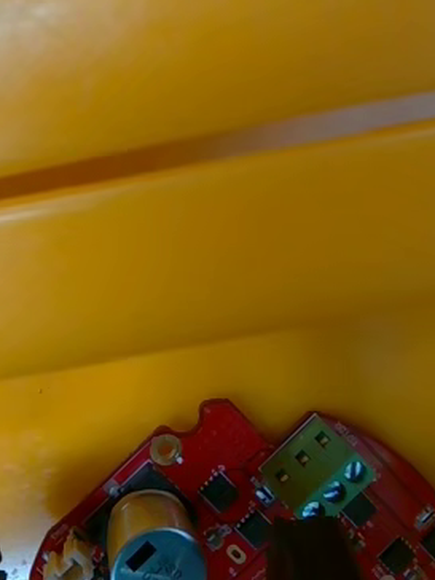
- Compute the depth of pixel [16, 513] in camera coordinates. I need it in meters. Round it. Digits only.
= 0.13
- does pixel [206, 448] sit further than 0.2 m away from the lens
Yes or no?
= No.
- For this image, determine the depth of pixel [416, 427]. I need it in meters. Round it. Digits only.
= 0.13
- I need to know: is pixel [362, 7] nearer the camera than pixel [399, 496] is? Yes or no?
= Yes.
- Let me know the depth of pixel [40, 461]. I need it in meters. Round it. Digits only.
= 0.12
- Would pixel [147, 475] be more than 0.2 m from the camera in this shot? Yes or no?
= No.
